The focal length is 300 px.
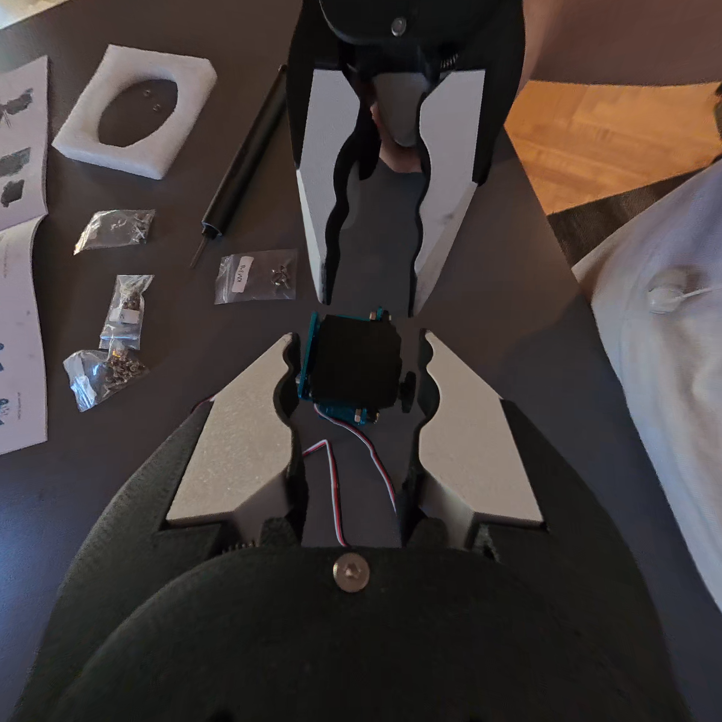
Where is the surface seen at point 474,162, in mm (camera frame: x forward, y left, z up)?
(129, -48, 84)

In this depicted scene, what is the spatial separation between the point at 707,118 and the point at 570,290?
1923mm

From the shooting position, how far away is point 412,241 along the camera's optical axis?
21.6cm

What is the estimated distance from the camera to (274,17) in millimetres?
287

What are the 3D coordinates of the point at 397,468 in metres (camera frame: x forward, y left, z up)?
(0.185, -0.022, -0.066)

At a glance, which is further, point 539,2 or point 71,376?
point 71,376

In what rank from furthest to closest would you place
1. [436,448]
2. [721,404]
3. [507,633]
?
[721,404]
[436,448]
[507,633]

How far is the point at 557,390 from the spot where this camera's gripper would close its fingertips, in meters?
0.126

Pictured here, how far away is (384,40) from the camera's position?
12.4 cm

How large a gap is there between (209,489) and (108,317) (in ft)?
0.807

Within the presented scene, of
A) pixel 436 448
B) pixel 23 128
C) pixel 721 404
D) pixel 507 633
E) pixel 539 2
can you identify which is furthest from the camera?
pixel 23 128

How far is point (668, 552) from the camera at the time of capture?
0.510 ft

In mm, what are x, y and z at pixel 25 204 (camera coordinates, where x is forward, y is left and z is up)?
(279, 308, 144)

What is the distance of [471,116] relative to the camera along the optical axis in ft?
0.412

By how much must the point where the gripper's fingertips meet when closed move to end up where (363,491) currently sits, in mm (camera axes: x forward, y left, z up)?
(32, -2, -94)

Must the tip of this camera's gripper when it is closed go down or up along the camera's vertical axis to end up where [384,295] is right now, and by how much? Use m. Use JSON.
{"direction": "up", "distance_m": 0.031}

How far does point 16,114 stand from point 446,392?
514mm

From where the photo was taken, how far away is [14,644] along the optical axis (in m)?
0.197

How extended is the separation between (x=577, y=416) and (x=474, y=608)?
0.170m

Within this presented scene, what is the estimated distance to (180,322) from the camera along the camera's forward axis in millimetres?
230

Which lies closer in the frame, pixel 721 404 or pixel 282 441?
pixel 282 441

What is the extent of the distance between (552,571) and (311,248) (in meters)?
0.153

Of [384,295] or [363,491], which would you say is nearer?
[363,491]

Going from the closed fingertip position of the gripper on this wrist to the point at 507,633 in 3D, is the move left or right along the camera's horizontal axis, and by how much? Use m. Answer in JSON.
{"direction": "right", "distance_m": 0.022}

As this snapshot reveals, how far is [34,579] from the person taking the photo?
204 millimetres

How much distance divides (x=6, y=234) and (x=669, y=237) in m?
0.479

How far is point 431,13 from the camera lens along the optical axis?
118 mm
